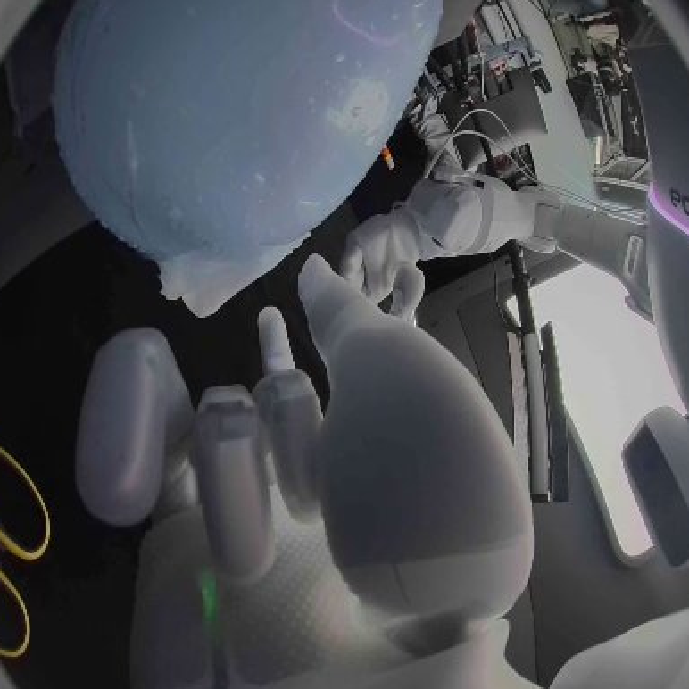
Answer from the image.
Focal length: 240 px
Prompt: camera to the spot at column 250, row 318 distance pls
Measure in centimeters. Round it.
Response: Approximately 78 centimeters.

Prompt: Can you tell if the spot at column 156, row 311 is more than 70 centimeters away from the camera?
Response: no

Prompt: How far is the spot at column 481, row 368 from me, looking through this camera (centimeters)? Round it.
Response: I'd estimate 185 centimeters.

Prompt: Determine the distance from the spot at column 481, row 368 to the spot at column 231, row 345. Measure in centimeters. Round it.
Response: I get 191 centimeters.

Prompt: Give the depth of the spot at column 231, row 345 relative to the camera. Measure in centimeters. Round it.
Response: Approximately 68 centimeters.

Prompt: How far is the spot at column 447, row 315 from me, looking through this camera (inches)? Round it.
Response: The spot at column 447, row 315 sits about 102 inches away.

